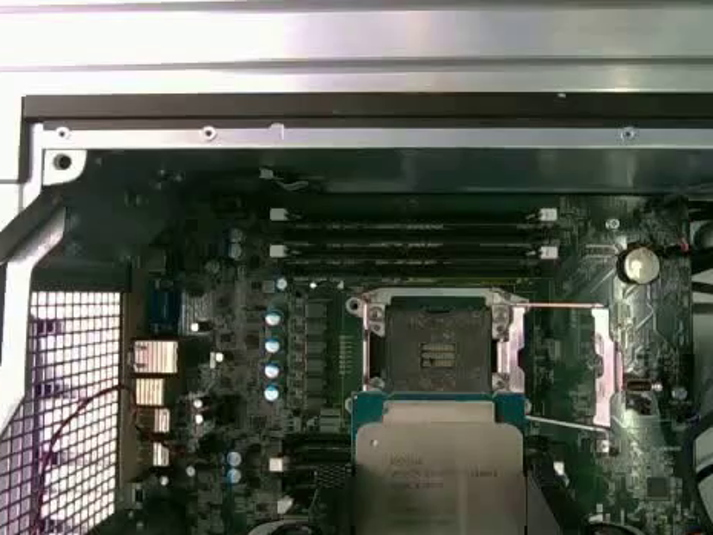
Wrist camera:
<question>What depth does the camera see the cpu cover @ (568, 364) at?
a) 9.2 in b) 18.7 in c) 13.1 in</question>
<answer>c</answer>
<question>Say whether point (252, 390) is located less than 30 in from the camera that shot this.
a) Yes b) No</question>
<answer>a</answer>
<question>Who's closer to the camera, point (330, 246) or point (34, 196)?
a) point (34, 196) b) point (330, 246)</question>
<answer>a</answer>
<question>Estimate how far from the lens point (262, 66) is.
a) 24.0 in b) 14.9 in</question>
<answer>b</answer>
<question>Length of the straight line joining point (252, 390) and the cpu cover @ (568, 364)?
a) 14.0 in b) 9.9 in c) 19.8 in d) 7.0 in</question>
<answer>d</answer>
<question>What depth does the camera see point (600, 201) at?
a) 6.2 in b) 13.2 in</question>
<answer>b</answer>
